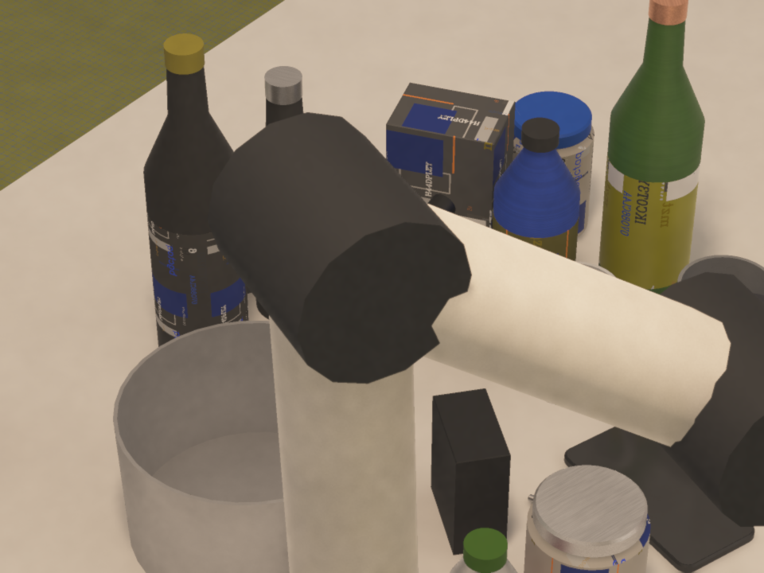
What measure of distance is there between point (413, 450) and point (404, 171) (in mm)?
784

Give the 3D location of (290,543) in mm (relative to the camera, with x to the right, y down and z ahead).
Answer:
(-45, 127, 1079)

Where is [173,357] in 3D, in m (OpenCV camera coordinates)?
(-0.158, 0.054, 1.662)

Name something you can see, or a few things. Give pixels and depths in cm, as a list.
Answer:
- bottle (184,203): 168.0 cm
- jar (587,524): 152.1 cm

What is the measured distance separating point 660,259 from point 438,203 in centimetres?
20.0

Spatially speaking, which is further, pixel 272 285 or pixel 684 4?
pixel 684 4

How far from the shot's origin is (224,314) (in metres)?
1.759

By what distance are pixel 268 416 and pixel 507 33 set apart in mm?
629

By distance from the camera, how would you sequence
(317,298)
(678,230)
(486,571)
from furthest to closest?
1. (678,230)
2. (486,571)
3. (317,298)

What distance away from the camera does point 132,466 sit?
5.094 feet

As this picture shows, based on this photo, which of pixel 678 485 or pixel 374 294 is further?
pixel 678 485

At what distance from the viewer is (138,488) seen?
156.1 cm

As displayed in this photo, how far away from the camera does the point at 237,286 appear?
175.4 centimetres

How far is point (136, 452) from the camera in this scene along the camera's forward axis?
166.2cm

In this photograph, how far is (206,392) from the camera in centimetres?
170.2

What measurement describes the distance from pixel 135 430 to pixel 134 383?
42 mm

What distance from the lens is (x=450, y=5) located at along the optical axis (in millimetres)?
2242

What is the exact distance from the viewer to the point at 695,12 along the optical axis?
7.318 feet
